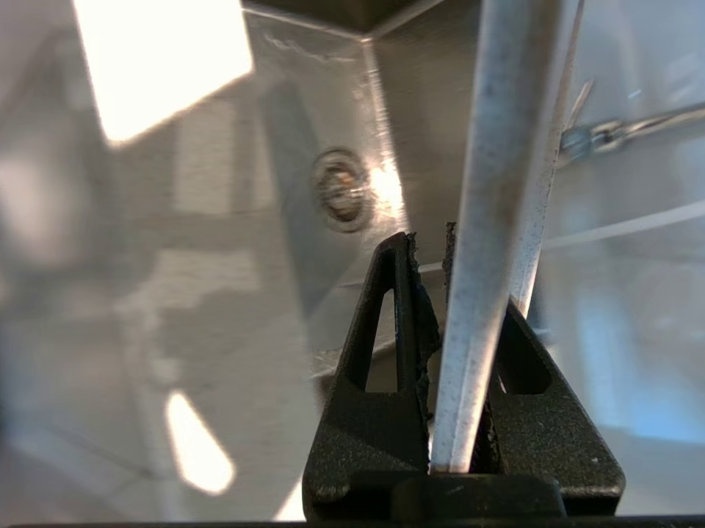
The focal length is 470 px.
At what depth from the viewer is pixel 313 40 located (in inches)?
25.39

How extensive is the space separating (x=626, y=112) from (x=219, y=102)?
54.7 cm

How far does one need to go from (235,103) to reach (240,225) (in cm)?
7.3

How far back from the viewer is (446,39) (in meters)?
0.65

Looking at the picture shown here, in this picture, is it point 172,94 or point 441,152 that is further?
point 441,152

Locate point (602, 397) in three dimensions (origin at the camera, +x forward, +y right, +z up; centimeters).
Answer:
(67.9, 37.2, -20.0)

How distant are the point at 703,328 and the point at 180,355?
63.7cm

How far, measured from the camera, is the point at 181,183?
267 mm

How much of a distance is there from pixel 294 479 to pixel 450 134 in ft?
1.70

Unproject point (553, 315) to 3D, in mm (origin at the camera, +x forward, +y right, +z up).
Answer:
(672, 293, -75)

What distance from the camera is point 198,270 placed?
27.1cm

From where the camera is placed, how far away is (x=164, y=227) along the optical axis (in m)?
0.26

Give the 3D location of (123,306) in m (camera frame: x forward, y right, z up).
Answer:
(0.260, -0.121, -0.023)

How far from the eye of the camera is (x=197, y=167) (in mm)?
274

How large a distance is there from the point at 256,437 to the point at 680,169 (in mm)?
604

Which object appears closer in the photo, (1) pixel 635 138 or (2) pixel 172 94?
(2) pixel 172 94

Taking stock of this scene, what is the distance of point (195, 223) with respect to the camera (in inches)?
10.70

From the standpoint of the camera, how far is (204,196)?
0.28 metres

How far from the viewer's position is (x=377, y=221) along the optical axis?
0.71 meters

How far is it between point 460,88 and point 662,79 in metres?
0.25
